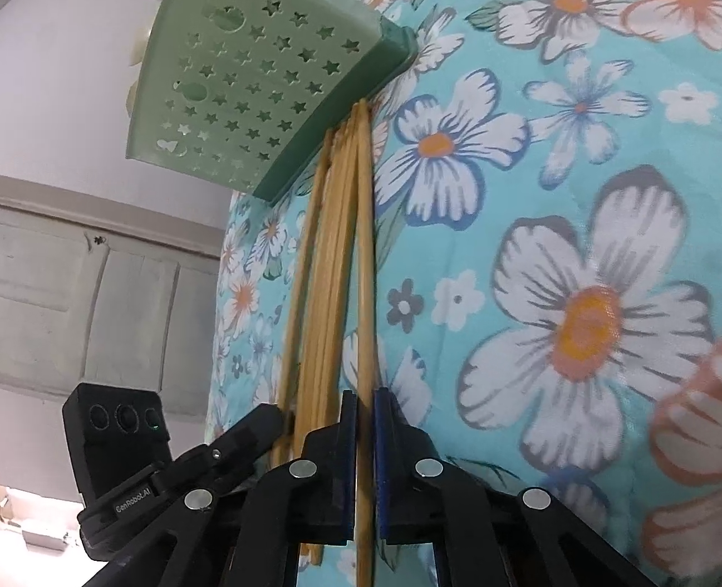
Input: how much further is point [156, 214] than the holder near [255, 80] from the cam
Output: approx. 1130 millimetres
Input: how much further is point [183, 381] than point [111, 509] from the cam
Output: approx. 1330 millimetres
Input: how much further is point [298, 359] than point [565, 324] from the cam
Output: approx. 99 millimetres
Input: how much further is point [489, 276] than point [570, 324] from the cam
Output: approx. 22 millimetres
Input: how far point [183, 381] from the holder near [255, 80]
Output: approx. 1569 millimetres
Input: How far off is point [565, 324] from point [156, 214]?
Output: approx. 1601 millimetres
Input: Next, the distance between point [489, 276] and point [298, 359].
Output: approx. 110 millimetres
